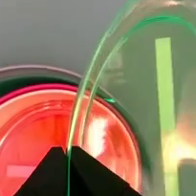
(1) What is the direct line distance between the surface at <25, 135> and the surface at <8, 131>?
[A] 4cm [B] 2cm
Solution: [B]
(2) What distance separates the surface at <8, 131> from the camera?
[A] 63cm [B] 94cm [C] 43cm [D] 29cm
Solution: [D]
(3) Please tell me whether the surface at <14, 65> or the surface at <52, 164> is farther from the camera.
[A] the surface at <52, 164> [B] the surface at <14, 65>
Solution: [B]
(4) Please tell me the depth of the surface at <79, 150> as seen from the camera.
[A] 46cm [B] 22cm [C] 10cm [D] 99cm
Solution: [C]
(5) Could you estimate how far the surface at <25, 135> is from the camera?
[A] 46cm [B] 30cm
Solution: [B]
(6) What's the distance to the surface at <1, 142> from the camera position?
[A] 4cm [B] 15cm [C] 29cm [D] 7cm
Solution: [C]
(7) does the surface at <55, 33> exceed 17cm in distance from the camera
[A] Yes [B] No
Solution: [A]
